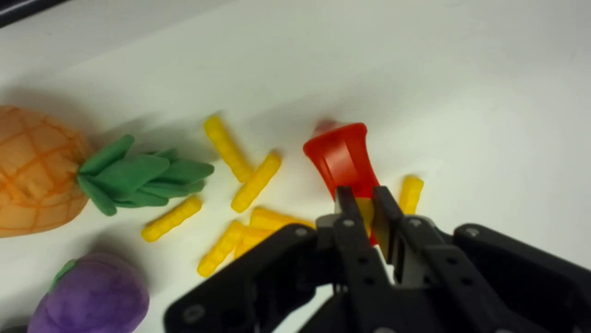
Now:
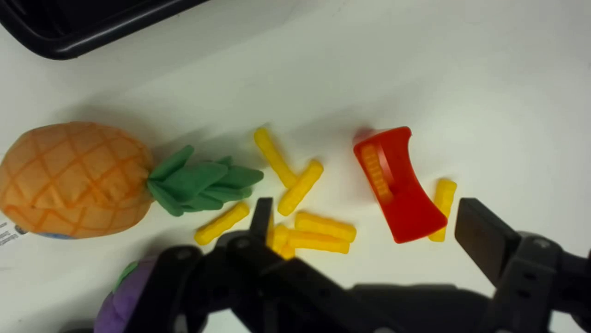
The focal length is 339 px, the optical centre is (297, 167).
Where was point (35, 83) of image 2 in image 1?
out of view
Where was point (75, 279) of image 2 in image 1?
[16, 274]
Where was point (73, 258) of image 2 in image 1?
[12, 253]
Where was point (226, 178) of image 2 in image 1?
[168, 173]
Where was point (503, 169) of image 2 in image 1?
[474, 166]
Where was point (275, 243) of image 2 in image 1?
[229, 241]
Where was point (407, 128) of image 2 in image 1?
[363, 125]
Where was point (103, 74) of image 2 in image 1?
[32, 51]
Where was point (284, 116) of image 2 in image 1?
[239, 104]
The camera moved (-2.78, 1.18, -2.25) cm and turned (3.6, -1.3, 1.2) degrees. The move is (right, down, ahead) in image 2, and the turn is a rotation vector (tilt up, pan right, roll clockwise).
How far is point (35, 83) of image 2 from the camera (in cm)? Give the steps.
Same point in image 1: out of view, so can't triangulate
Estimated depth ≈ 27.5 cm
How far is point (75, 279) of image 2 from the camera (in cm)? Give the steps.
Same point in image 1: (16, 274)
Lens distortion: small
With the camera's turn undone = (16, 274) rotated by (-3.6, 1.3, -1.2) degrees = (25, 302)
Shift in x = 25 − 75 = -50 px
Pixels from centre = 25 − 297 = -272 px
Depth = (focal length × move right − pixels from centre × move ahead) ÷ shift = (339 × (-2.78) − (-272) × (-2.25)) ÷ (-50) = (-942.42 − 612) ÷ (-50) = -1554.42 ÷ (-50) = 31.1 cm
